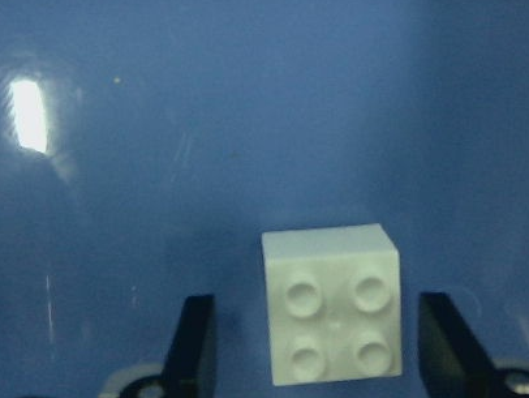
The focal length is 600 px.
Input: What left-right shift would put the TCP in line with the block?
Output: 0.003 meters to the right
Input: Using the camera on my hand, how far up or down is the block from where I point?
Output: 0.020 meters up
